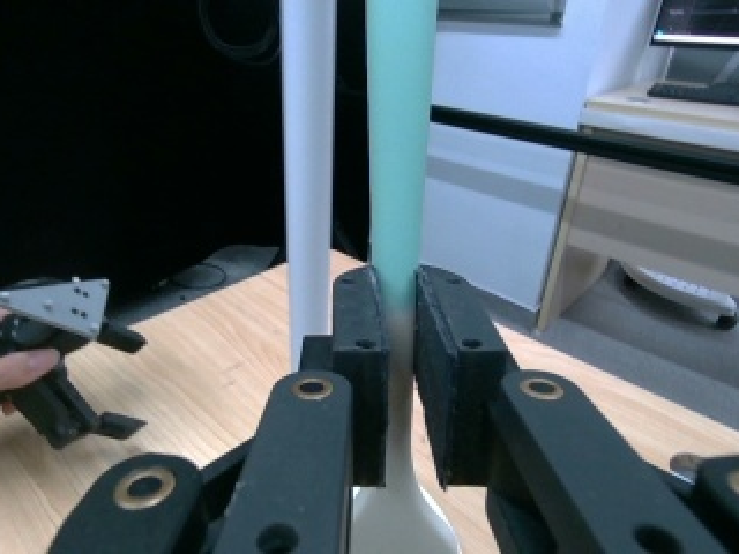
(1) How far does the camera sit from the pole at (310, 162)?
Solution: 18.8 centimeters
(2) From pixel (79, 328), how far is pixel (546, 105)?
Solution: 136.8 centimeters
